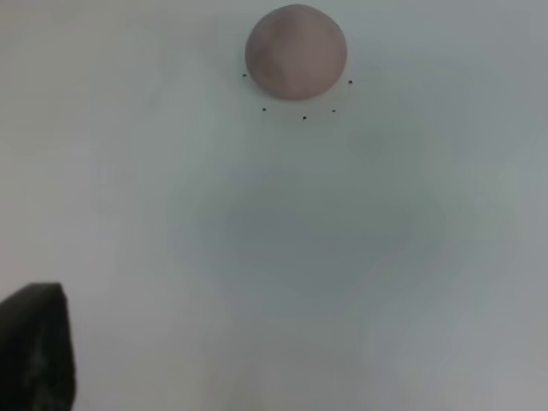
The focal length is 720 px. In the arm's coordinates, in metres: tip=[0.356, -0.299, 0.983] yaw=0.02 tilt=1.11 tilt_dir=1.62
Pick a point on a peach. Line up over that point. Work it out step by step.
Peach: pixel (295, 52)
Going straight down, the gripper lands: below the image
Error right in the image ≈ -0.030 m
Error up in the image ≈ 0.306 m
Image right, in the arm's axes = (cos(yaw), sin(yaw)) = (cos(0.02), sin(0.02)) = (1.000, 0.020)
Image up, in the arm's axes = (-sin(yaw), cos(yaw)) = (-0.020, 1.000)
Move = error right × image right + error up × image up = -0.030 × (1.000, 0.020) + 0.306 × (-0.020, 1.000) = (-0.036, 0.305) m
Target = tip + move = (0.356, -0.299) + (-0.036, 0.305) = (0.320, 0.006) m
Distance to move = √((-0.036)² + 0.305²) = 0.307 m
Lined up before moving (within 0.02 m)? 0.307 ≥ 0.02, so no
